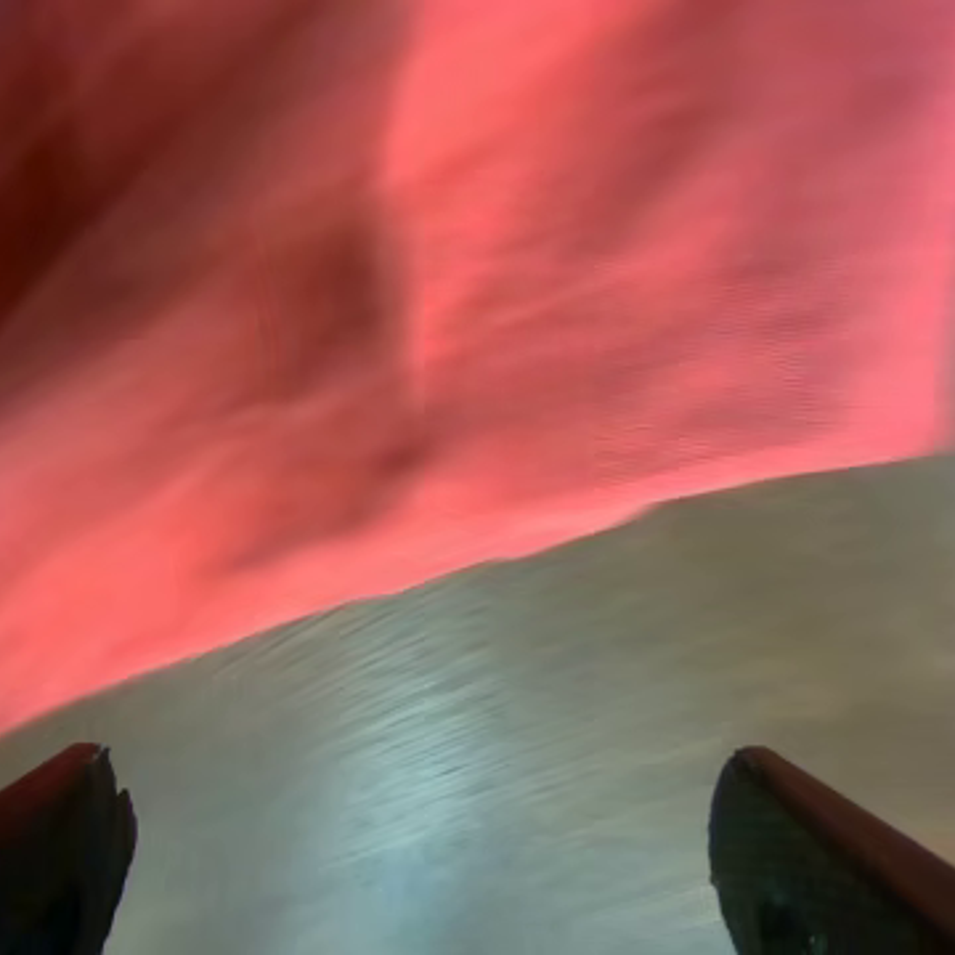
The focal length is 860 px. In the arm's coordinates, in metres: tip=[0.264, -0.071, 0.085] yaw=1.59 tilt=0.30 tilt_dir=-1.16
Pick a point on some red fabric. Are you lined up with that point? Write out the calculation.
Red fabric: pixel (226, 309)
Spot straight below the gripper: (550, 418)
Offset right in the picture ≈ -0.067 m
Offset up in the picture ≈ 0.017 m
Picture right, in the arm's axes = (cos(yaw), sin(yaw)) = (cos(1.59), sin(1.59)) = (-0.019, 1.000)
Picture up, in the arm's axes = (-sin(yaw), cos(yaw)) = (-1.000, -0.019)
Move = offset right × picture right + offset up × picture up = -0.067 × (-0.019, 1.000) + 0.017 × (-1.000, -0.019) = (-0.016, -0.067) m
Target = tip + move = (0.264, -0.071) + (-0.016, -0.067) = (0.248, -0.138) m
Distance to move = √((-0.016)² + (-0.067)²) = 0.069 m
Lined up (within 0.02 m)? 0.069 ≥ 0.02, so no
